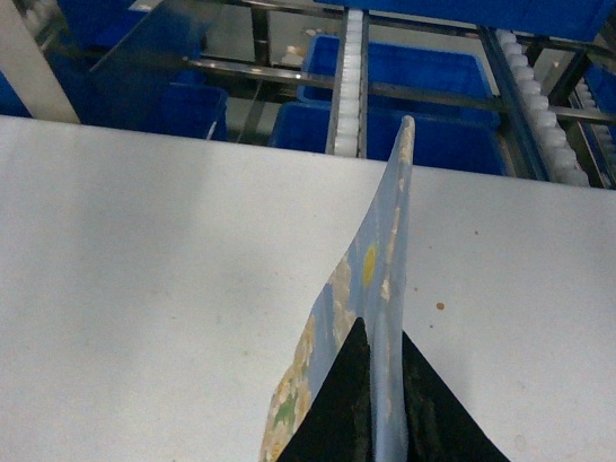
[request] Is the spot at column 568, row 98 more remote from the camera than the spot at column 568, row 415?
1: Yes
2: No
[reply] 1
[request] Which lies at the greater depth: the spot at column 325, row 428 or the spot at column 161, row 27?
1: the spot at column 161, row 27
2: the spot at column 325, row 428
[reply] 1
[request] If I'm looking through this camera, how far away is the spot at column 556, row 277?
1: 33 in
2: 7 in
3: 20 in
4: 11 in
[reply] 4
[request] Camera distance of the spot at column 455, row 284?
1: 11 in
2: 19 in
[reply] 1
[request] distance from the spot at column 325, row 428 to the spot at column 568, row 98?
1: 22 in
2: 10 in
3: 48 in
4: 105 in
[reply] 3
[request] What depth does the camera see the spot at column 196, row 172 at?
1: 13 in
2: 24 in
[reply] 1
